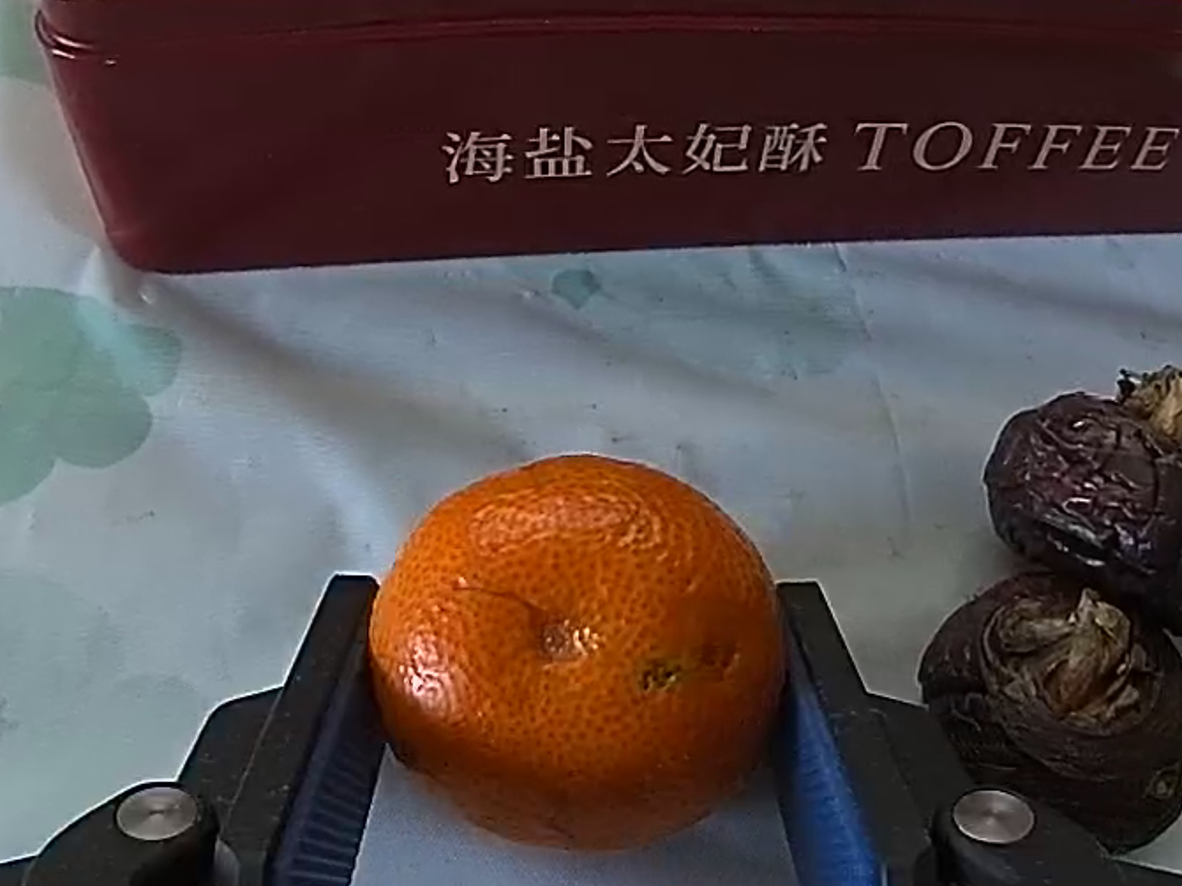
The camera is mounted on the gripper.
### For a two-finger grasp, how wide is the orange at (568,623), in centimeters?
around 4.0 cm

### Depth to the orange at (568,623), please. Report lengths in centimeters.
around 9.5 cm

